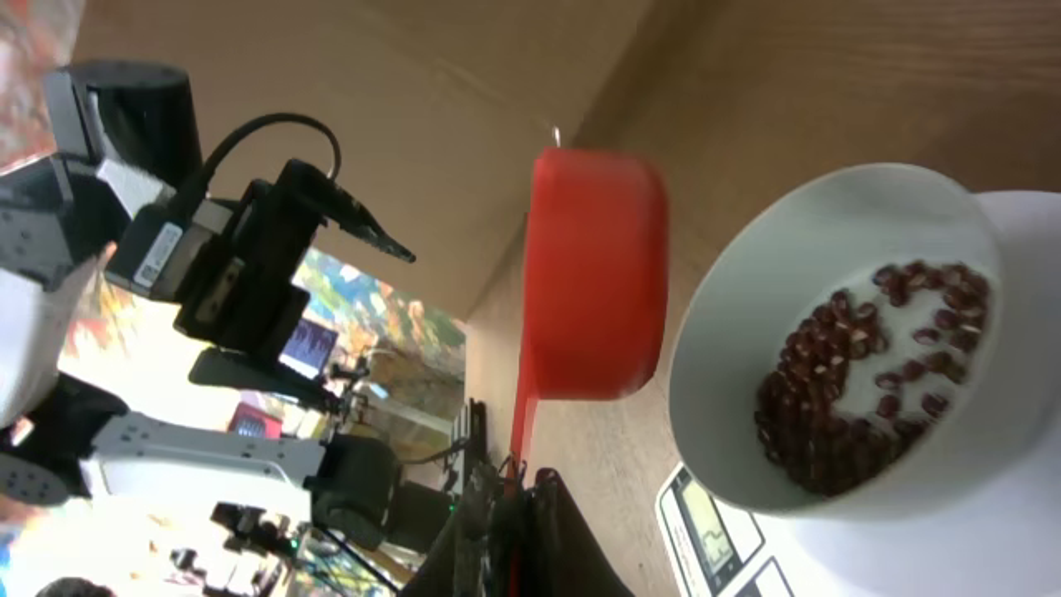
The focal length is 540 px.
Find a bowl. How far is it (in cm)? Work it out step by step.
Position in the image: (882, 214)
Edge pixels: (670, 385), (1007, 314)
Apparent span = √((1007 − 670)² + (385 − 314)²) = 344 px
True span ≈ 11.5 cm
Distance from the camera = focal length × true span / apparent span = 540 × 11.5 / 344 = 18.1 cm
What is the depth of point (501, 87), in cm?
90.2
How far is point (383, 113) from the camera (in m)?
0.91
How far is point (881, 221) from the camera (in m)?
0.19
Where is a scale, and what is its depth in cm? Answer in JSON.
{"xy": [970, 549], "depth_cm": 14.7}
